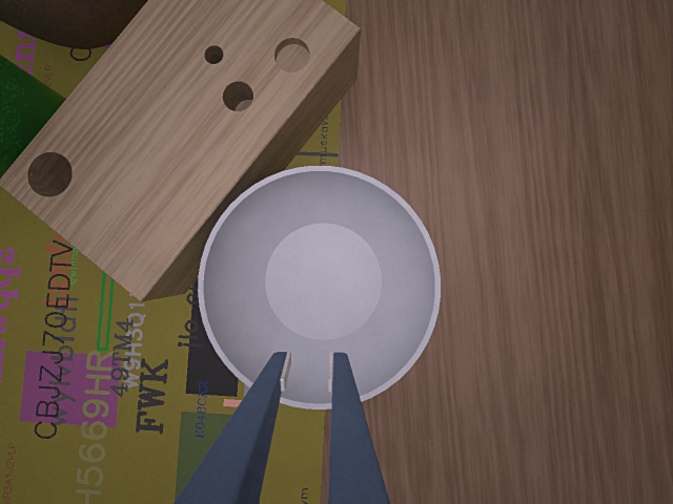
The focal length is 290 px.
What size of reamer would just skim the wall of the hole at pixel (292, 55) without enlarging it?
1.7 cm
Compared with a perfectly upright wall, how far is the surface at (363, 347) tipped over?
39 degrees
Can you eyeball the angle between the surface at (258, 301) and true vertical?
42 degrees
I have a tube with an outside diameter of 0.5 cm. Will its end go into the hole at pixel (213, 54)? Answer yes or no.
Yes
